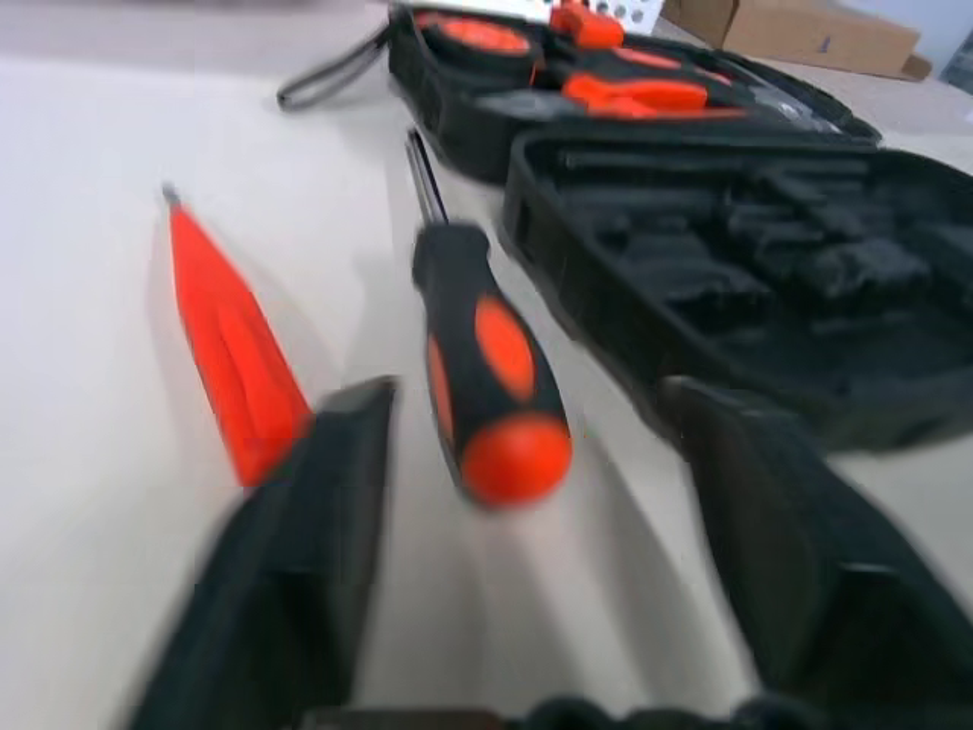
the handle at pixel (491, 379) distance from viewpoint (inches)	4.9
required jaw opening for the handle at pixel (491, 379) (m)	0.026
